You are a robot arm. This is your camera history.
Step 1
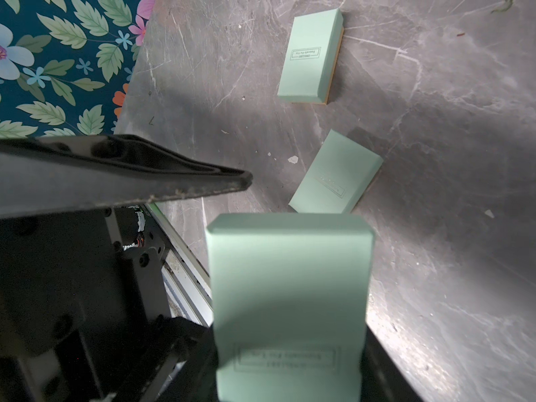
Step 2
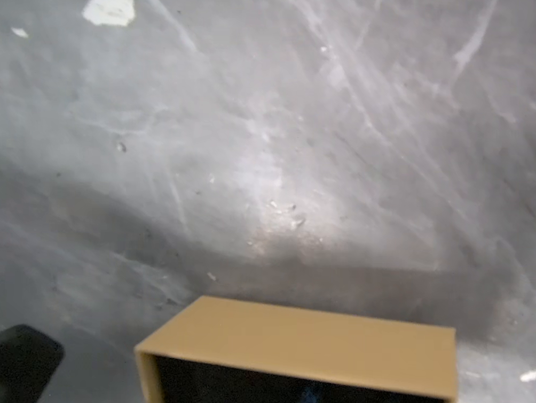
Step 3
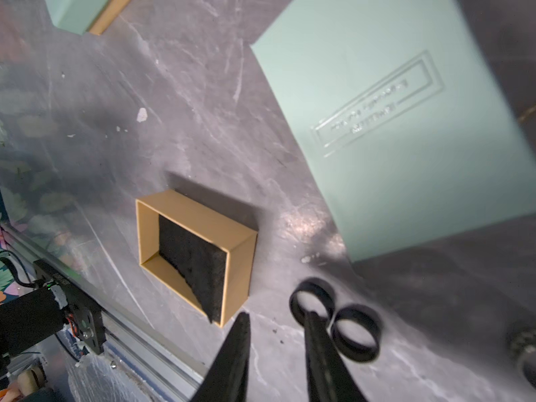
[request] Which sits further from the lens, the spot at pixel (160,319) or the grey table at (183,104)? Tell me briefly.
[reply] The spot at pixel (160,319).
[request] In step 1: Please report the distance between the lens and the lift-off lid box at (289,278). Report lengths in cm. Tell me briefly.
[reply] Approximately 7.3 cm.
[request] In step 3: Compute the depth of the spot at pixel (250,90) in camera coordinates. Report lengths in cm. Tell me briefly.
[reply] Around 11.2 cm.
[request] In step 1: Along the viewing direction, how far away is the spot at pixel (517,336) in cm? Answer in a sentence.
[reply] The spot at pixel (517,336) sits about 14.5 cm away.
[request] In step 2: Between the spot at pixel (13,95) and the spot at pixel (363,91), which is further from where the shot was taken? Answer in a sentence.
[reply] The more distant is the spot at pixel (13,95).
